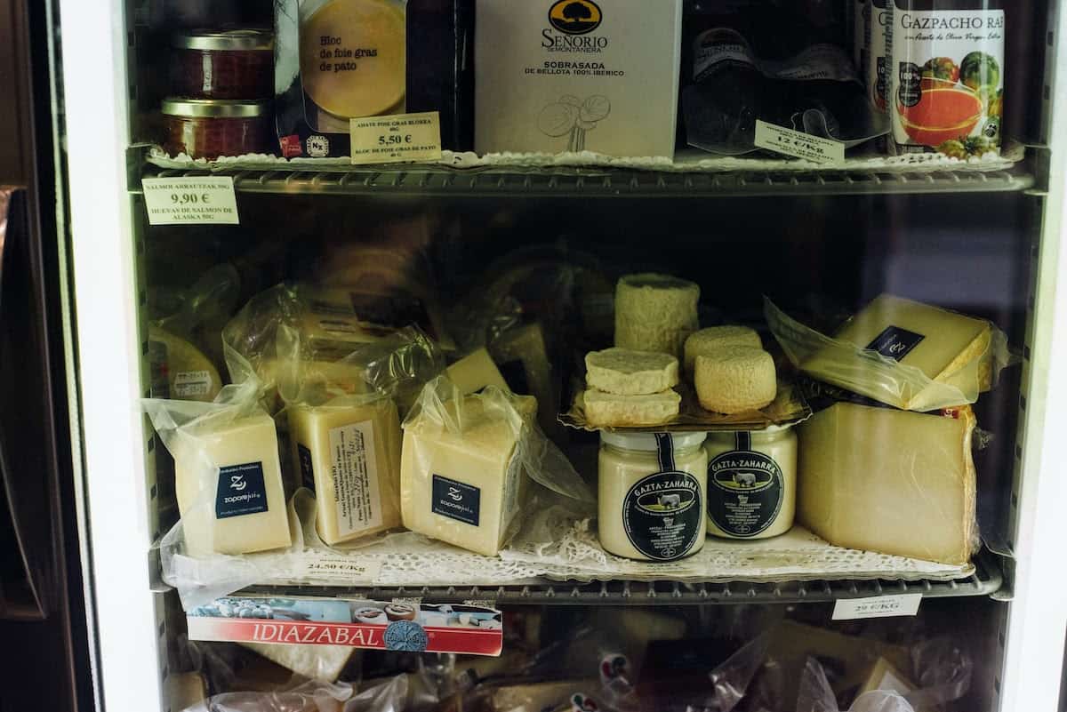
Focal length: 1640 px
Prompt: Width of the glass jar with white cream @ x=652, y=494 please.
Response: Roughly 6.7 centimetres.

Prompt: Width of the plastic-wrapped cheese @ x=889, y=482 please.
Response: Roughly 11.9 centimetres.

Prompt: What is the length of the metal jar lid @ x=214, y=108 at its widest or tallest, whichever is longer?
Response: Roughly 6.6 centimetres.

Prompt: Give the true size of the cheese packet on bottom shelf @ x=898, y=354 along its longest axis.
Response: 15.4 centimetres.

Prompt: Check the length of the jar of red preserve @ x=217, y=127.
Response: My estimate is 6.6 centimetres.

